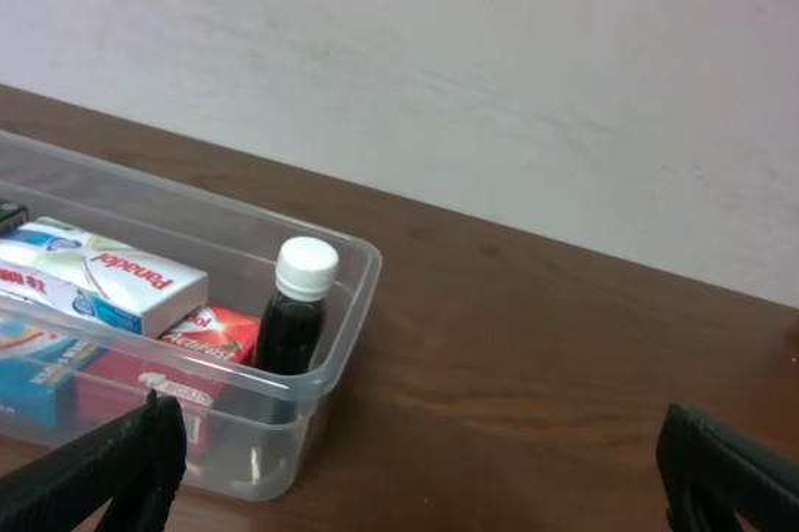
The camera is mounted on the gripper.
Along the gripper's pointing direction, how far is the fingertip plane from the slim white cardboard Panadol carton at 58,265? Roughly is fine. Approximately 16 centimetres.
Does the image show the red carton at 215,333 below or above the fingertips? In the image, the red carton at 215,333 is above the fingertips.
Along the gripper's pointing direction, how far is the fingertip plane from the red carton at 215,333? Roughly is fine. Approximately 16 centimetres.
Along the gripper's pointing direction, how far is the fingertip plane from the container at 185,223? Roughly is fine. Approximately 21 centimetres.
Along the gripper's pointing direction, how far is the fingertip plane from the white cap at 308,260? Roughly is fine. Approximately 14 centimetres.
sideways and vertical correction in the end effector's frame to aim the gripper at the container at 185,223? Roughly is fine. Move 15 centimetres left and 3 centimetres down.
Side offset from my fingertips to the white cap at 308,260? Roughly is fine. Should be 6 centimetres left.
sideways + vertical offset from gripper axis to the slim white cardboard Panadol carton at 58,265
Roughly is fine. Shift 20 centimetres left and 4 centimetres down.
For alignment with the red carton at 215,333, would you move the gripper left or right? I'd say left.
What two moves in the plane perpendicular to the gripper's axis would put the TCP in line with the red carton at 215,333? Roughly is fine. You'd move 12 centimetres left and 8 centimetres down.
